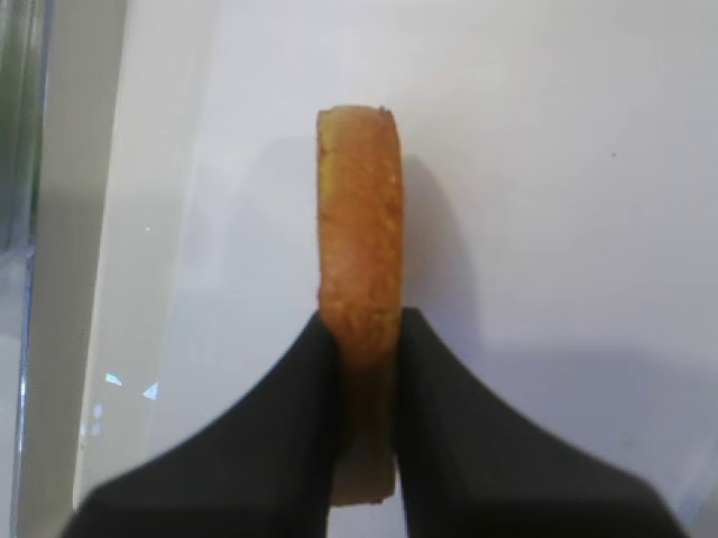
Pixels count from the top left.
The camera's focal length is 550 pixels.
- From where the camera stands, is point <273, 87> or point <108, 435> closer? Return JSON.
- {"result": "point <273, 87>"}
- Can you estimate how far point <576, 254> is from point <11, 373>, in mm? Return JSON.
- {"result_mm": 239}
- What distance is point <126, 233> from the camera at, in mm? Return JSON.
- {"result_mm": 209}
